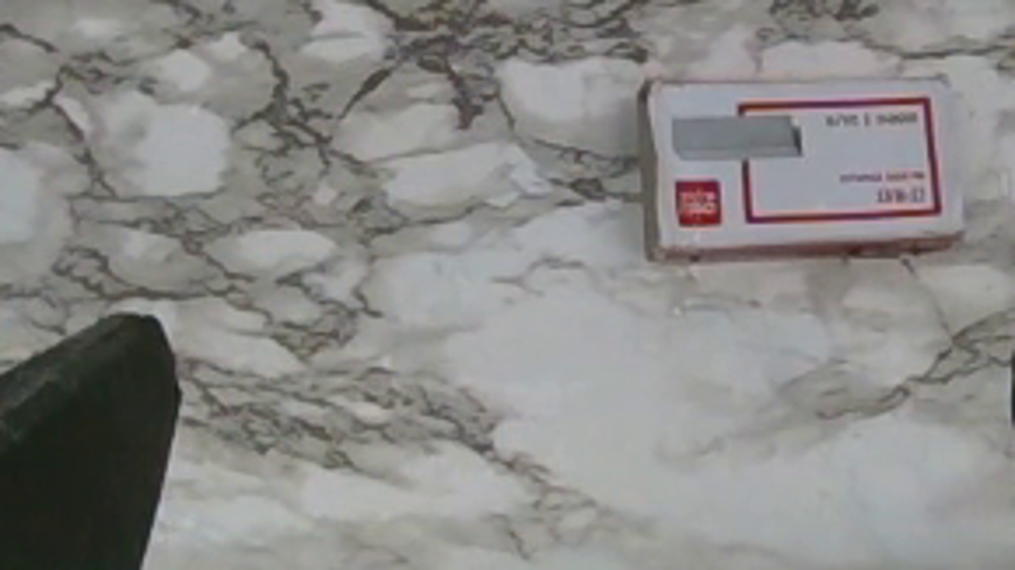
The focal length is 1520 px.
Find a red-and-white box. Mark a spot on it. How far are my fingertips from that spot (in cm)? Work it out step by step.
Where the fingertips would meet: pixel (586, 350), depth ≈ 14.9 cm
Red-and-white box: pixel (796, 166), depth ≈ 32.9 cm
Ahead = object depth − fingertip depth = 32.9 − 14.9 = 18.0 cm
Right of the fingertips ≈ 3.6 cm
Down from the fingertips ≈ -1.7 cm
Total distance = √(ahead² + right² + down²) = √(18.0² + 3.6² + (-1.7)²) = 18.4 cm
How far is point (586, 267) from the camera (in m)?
0.335
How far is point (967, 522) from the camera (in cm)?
33.0
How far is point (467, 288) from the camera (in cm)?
33.1
